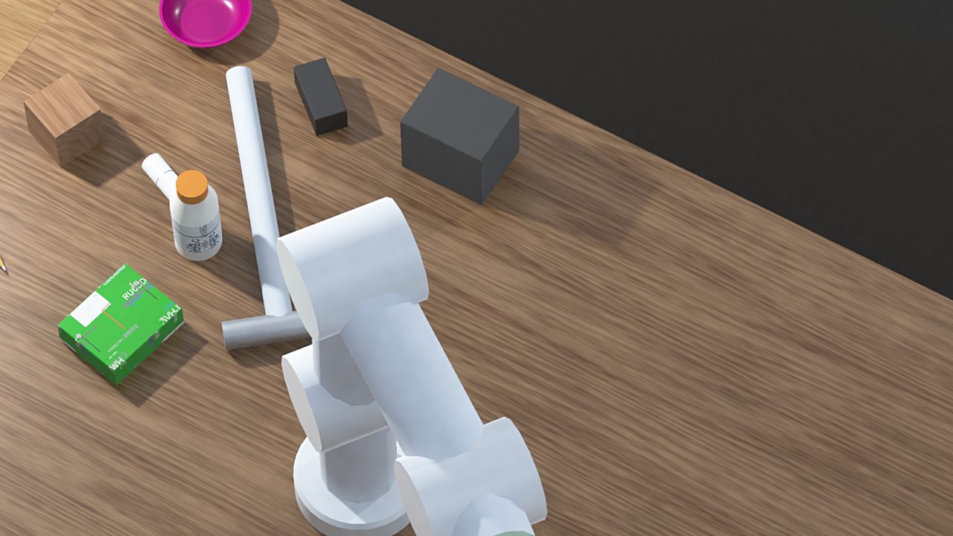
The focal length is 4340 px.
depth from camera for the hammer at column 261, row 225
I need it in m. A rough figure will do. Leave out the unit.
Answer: 4.1
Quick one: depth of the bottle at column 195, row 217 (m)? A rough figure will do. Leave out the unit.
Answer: 4.1
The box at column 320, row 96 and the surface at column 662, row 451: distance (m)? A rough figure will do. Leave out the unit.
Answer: 0.5
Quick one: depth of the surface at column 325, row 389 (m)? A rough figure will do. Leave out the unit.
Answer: 3.8
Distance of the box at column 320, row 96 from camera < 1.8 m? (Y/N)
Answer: N.
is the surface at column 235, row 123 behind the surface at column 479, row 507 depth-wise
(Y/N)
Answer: Y.
